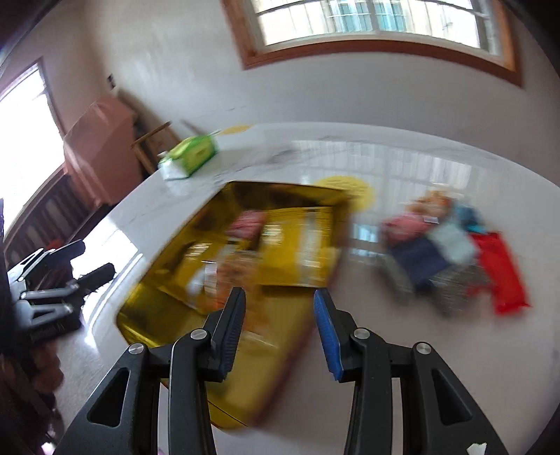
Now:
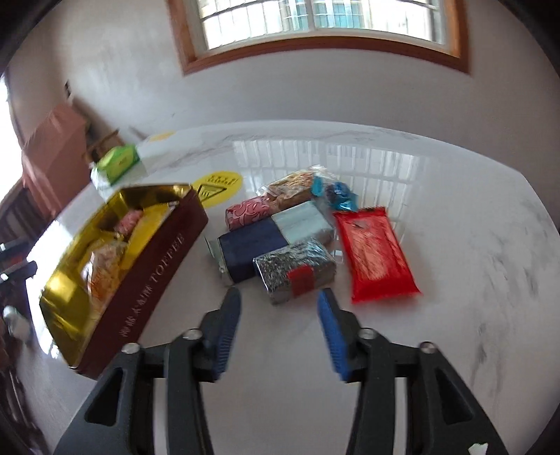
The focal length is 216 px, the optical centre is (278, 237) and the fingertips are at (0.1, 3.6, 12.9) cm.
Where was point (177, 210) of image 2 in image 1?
[333, 219]
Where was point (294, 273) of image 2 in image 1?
[471, 292]
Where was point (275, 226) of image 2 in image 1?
[432, 245]
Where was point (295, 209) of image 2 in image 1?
[446, 231]
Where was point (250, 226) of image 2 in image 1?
[412, 243]
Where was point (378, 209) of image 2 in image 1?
[496, 233]
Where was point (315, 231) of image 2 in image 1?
[470, 253]
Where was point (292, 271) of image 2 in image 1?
[470, 291]
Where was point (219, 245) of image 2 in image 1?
[394, 262]
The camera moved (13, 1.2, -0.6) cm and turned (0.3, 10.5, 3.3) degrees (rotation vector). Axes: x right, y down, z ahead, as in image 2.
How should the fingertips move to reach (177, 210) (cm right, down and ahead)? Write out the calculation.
Same point in image 1: (333, 219)
Lens distortion: too large to triangulate
Depth by eye ≈ 20.4 cm
Right of the camera ≈ -10.3 cm
Down from the camera ≈ -2.8 cm
Offset = (right, down, depth) − fingertips = (-10.3, -2.8, 20.4) − (0.1, 3.6, 12.9) = (-10.4, -6.4, 7.5) cm
Between the fingers? no
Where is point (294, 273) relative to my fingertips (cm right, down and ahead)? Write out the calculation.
Same point in image 1: (471, 292)
Lens distortion: too large to triangulate
Depth by eye ≈ 16.1 cm
Right of the camera = (x − centre x) × depth / focal length = (294 − 278) × 16.1 / 216 = 1.2 cm
Down from the camera = (y − centre y) × depth / focal length = (273 − 237) × 16.1 / 216 = 2.7 cm
Offset = (right, down, depth) − fingertips = (1.2, 2.7, 16.1) − (0.1, 3.6, 12.9) = (1.1, -0.9, 3.2) cm
Between the fingers? no
